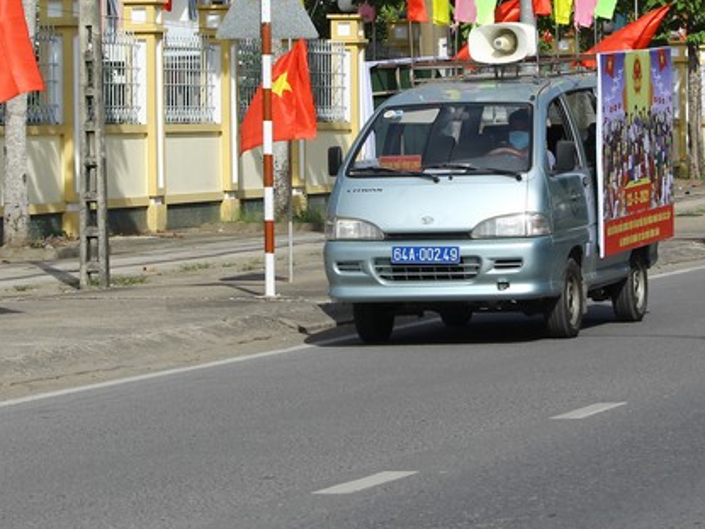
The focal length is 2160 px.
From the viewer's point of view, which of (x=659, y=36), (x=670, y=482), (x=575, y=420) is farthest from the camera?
(x=659, y=36)

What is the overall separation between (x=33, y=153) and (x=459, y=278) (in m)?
14.0

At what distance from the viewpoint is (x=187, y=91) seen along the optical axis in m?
33.0

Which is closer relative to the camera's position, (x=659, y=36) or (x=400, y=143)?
(x=400, y=143)

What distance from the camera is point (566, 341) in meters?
16.6

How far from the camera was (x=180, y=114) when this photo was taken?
32636mm

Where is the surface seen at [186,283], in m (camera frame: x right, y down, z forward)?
(-1.72, 0.19, 22.41)

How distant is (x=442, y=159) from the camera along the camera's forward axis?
16738mm

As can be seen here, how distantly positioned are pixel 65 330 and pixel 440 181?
3.13 meters

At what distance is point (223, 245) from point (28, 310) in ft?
35.0

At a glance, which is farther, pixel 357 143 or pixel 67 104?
pixel 67 104

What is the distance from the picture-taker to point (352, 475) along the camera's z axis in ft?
32.8

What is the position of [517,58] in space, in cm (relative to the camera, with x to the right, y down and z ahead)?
(139, -174, 1824)

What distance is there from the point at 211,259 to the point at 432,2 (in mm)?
6038

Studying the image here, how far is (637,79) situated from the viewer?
18339mm

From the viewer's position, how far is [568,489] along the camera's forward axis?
9.45 meters

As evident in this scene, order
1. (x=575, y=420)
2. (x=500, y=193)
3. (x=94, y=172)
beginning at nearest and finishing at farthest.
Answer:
(x=575, y=420) < (x=500, y=193) < (x=94, y=172)

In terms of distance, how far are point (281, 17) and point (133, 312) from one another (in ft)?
11.9

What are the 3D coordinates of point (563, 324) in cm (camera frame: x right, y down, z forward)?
(161, 45, 1656)

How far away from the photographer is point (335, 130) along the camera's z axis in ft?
121

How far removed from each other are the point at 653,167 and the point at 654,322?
58.8 inches

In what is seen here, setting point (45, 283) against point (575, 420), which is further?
point (45, 283)

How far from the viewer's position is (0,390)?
14245 mm
